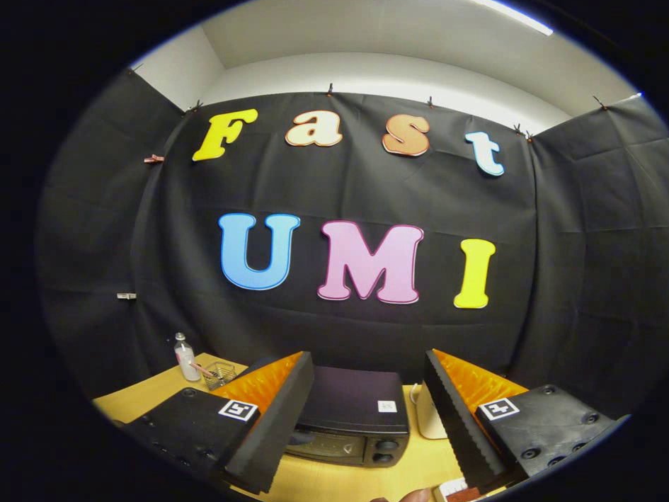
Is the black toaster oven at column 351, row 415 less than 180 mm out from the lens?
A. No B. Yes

A. No

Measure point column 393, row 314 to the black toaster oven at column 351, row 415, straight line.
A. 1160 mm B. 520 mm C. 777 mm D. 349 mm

B. 520 mm

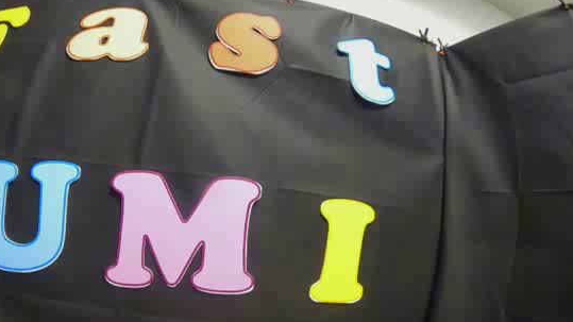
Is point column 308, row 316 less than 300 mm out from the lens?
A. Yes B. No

B. No

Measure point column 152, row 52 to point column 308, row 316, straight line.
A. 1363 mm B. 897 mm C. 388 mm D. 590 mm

B. 897 mm

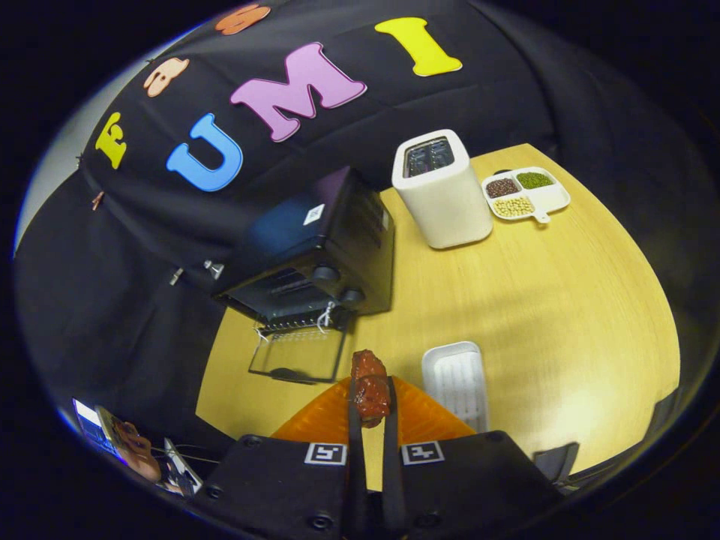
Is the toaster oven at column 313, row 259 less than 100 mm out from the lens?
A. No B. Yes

A. No

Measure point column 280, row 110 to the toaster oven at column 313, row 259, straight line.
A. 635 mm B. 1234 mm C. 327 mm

A. 635 mm

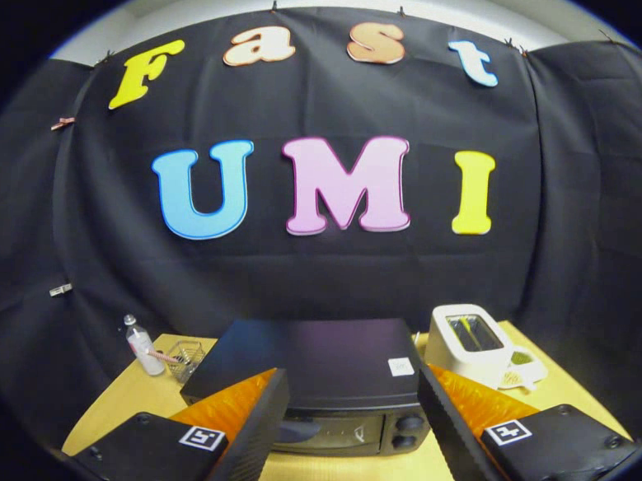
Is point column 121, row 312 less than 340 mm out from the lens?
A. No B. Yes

A. No

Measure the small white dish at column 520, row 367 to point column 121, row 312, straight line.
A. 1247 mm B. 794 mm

A. 1247 mm

